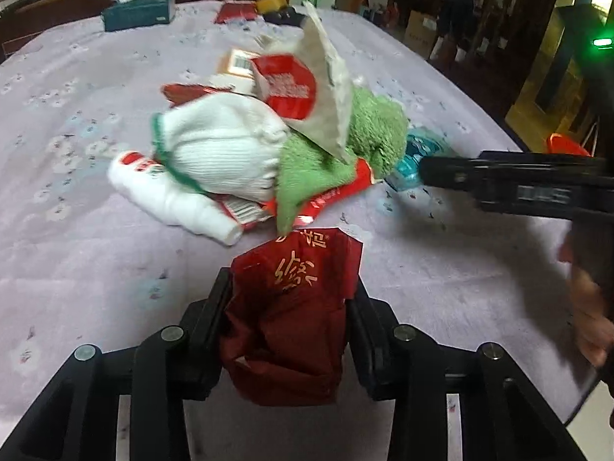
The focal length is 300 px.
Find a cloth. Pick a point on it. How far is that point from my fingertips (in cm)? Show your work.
Where the fingertips would meet: at (288, 275), depth ~ 13.1 cm
Cloth: at (221, 144), depth ~ 14.1 cm
Forward = object depth - fingertip depth = 14.1 - 13.1 = 1.0 cm
Right of the fingertips ~ -3.2 cm
Down from the fingertips ~ -6.0 cm
Total distance = sqrt(forward**2 + right**2 + down**2) = sqrt(1.0**2 + (-3.2)**2 + (-6.0)**2) = 6.9 cm
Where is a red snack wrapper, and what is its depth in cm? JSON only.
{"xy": [283, 341], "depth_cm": 8.7}
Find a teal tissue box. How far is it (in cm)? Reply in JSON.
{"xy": [139, 13], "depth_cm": 46.7}
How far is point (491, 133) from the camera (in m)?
0.317
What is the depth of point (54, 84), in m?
0.309
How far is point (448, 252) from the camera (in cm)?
18.6
